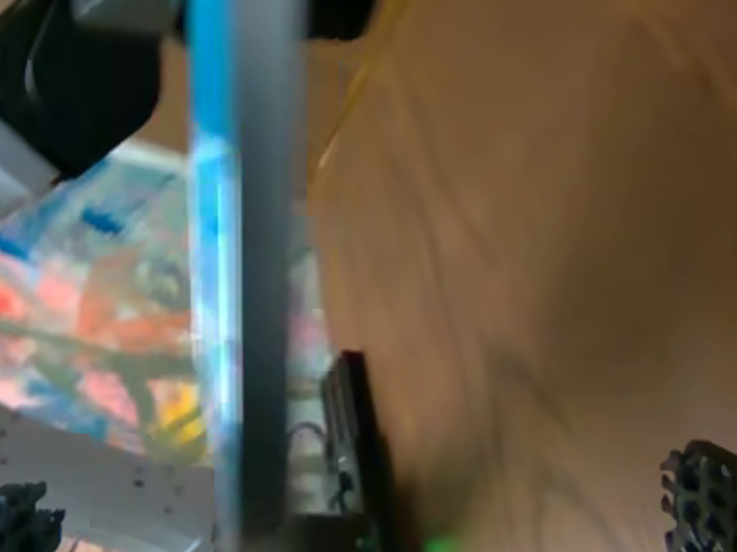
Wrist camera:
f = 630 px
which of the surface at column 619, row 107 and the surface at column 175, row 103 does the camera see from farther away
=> The surface at column 175, row 103 is farther.
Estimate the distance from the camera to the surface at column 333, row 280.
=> The depth is 770 millimeters.
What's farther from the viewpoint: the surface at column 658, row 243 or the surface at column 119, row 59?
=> I'd go with the surface at column 658, row 243.
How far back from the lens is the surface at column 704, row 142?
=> Looks like 348 millimeters.
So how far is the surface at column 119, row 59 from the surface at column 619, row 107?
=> It comes to 316 millimeters.
